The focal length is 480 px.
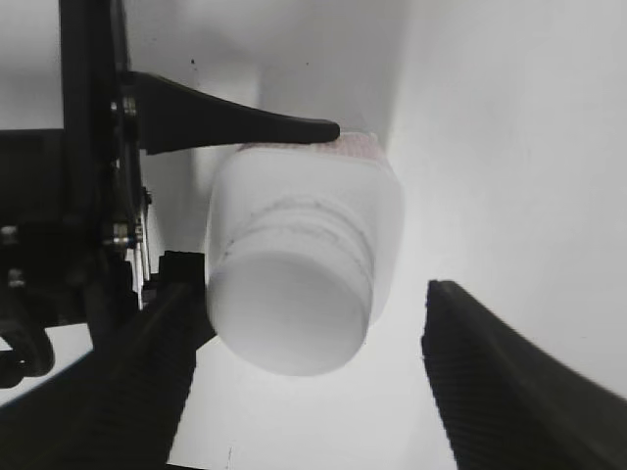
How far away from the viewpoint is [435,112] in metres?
0.219

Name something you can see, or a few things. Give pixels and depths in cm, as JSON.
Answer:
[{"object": "cap", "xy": [289, 313], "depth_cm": 11.4}]

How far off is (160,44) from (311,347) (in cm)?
16.0

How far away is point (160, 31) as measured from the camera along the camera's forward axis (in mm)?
213

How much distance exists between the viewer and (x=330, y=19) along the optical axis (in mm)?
208

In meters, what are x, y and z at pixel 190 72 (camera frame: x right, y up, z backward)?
(-0.056, 0.065, -0.218)

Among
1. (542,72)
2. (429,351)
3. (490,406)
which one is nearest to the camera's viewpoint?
(490,406)

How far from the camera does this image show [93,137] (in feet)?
0.479

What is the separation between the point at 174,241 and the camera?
24.6 centimetres

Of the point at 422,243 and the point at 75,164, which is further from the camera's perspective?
the point at 422,243

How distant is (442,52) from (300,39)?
6.2cm

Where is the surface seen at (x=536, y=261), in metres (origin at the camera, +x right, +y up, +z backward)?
(0.110, -0.022, -0.241)

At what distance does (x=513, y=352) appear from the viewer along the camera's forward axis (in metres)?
0.085

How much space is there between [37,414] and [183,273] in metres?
0.121

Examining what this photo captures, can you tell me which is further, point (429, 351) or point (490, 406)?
point (429, 351)

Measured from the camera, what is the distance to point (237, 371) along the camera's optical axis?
0.889 feet

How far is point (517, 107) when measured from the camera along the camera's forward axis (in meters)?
0.217

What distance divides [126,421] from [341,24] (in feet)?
0.585
